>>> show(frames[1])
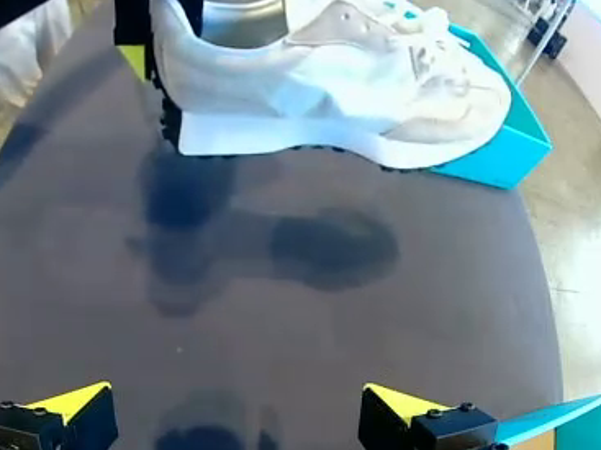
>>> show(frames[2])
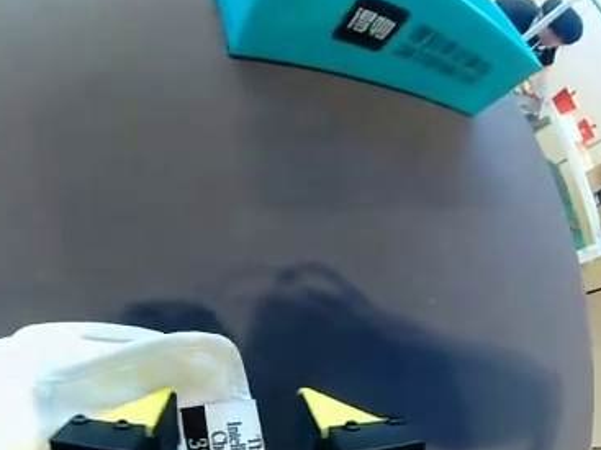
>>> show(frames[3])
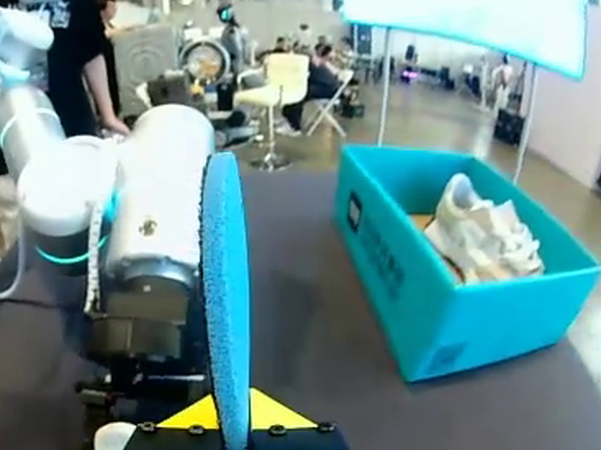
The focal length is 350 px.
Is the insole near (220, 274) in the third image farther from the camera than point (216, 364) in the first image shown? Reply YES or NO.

NO

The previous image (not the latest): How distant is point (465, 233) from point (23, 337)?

37.1 cm

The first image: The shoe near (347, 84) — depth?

20.3 cm

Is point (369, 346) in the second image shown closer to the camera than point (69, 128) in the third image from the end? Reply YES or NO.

YES

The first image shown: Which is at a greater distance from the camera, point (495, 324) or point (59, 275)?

Point (495, 324)

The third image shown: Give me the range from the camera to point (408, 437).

29.2 cm

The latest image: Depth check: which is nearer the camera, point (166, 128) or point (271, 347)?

Point (166, 128)

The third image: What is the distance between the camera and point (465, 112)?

590.4 cm

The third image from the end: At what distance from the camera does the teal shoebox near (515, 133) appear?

46.6 cm

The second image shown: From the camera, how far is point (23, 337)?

12.5 cm

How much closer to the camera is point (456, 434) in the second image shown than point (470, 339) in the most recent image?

9.0 cm

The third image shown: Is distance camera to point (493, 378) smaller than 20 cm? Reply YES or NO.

NO

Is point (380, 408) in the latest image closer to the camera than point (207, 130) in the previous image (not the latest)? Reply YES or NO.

NO

